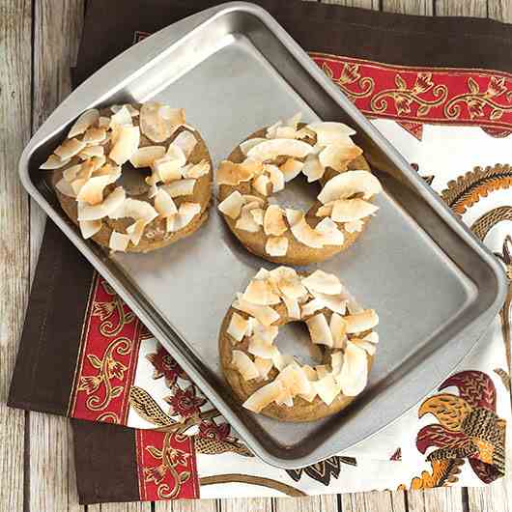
(1) depth from camera for the baked donut seen at (133, 176)
Reply in plain English.
Solution: About 70.3 centimetres.
(2) Distance of the toasted coconut flake seen at (279, 150) from camera < 90 centimetres? (Y/N)
Solution: Y.
(3) Tell me the distance from the viewpoint to the baking tray. Reply in plain English.
Solution: 70.6 centimetres or so.
